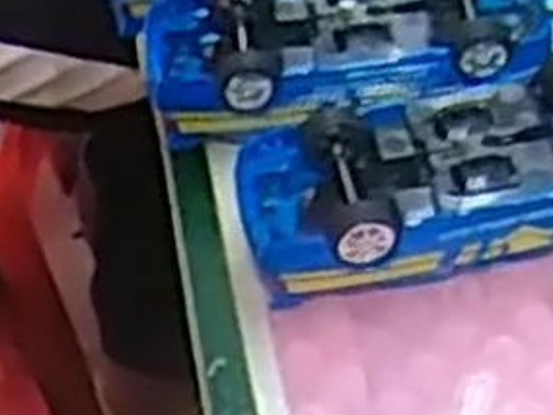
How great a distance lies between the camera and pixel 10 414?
1.199 m

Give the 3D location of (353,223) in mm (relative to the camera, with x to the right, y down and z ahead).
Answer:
(22, 4, 433)

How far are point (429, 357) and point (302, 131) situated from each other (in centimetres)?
8.2

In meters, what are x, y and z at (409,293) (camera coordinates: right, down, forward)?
(0.042, 0.027, 0.471)

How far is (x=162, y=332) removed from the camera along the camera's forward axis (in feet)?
3.811

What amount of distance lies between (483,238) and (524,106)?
59 mm

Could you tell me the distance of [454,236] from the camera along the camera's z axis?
44.6 cm

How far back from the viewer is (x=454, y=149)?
1.520 feet

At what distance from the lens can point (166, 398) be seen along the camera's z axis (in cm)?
122.8

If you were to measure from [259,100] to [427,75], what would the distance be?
0.056 meters

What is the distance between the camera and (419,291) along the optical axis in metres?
0.470

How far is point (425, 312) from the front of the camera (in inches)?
18.32

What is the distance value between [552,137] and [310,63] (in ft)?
0.274

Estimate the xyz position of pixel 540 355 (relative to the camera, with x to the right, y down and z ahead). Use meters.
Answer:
(0.079, 0.044, 0.452)

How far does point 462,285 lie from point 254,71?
9.7 cm

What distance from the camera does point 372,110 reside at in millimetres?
481

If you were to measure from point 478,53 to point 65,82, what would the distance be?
532 mm

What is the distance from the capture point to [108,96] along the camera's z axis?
3.218ft
